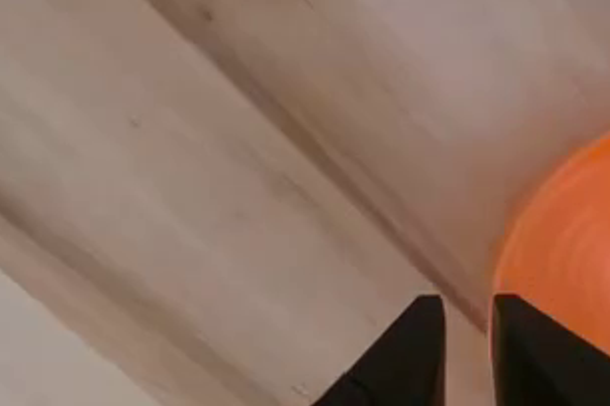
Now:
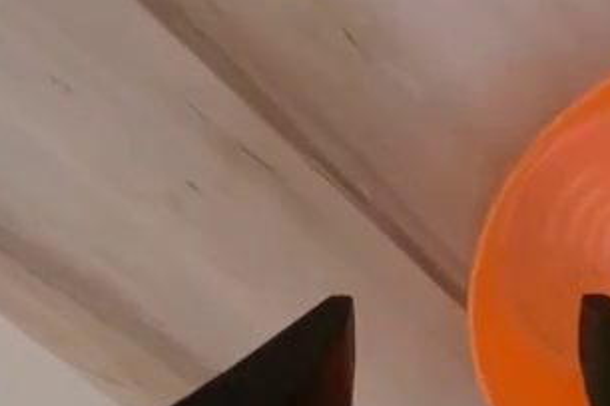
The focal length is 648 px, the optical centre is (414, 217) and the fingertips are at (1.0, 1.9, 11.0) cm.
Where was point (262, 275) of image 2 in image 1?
[299, 293]
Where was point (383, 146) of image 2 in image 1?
[410, 182]
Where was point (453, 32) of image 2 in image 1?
[473, 86]
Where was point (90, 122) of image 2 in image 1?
[158, 158]
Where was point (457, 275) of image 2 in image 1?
[473, 298]
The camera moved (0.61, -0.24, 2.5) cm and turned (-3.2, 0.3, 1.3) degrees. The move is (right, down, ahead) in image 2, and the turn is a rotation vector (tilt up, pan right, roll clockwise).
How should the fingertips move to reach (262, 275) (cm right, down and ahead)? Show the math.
In image 1: (299, 293)
Lens distortion: small
Without the rotation = (299, 293) rotated by (3.2, -0.3, -1.3) degrees = (297, 259)
Shift in x = 297 - 262 = 35 px
Pixels from centre = 297 - 414 = -117 px
Depth = (focal length · move right - pixels from centre · move ahead) / shift = (648 · 0.61 - (-117) · 2.5) / 35 = (395.28 - (-292.5)) / 35 = 687.78 / 35 = 19.7 cm
Right of the camera = (x - centre x) · depth / focal length = (262 - 414) · 19.7 / 648 = -4.6 cm
Down from the camera = (y - centre y) · depth / focal length = (275 - 217) · 19.7 / 648 = 1.8 cm
From the fingertips = (right, down, depth) - fingertips = (-4.6, 1.8, 19.7) - (1.0, 1.9, 11.0) = (-5.6, -0.1, 8.7) cm
Is that point where the fingertips would close? no
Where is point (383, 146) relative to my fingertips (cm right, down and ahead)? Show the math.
In image 1: (410, 182)
Lens distortion: small
Without the rotation = (410, 182) rotated by (3.2, -0.3, -1.3) degrees = (405, 146)
Shift in x = 405 - 383 = 22 px
Pixels from centre = 405 - 414 = -9 px
Depth = (focal length · move right - pixels from centre · move ahead) / shift = (648 · 0.61 - (-9) · 2.5) / 22 = (395.28 - (-22.5)) / 22 = 417.78 / 22 = 19.0 cm
Right of the camera = (x - centre x) · depth / focal length = (383 - 414) · 19.0 / 648 = -0.9 cm
Down from the camera = (y - centre y) · depth / focal length = (146 - 217) · 19.0 / 648 = -2.1 cm
From the fingertips = (right, down, depth) - fingertips = (-0.9, -2.1, 19.0) - (1.0, 1.9, 11.0) = (-1.9, -4.0, 8.0) cm
Is that point where the fingertips would close? no
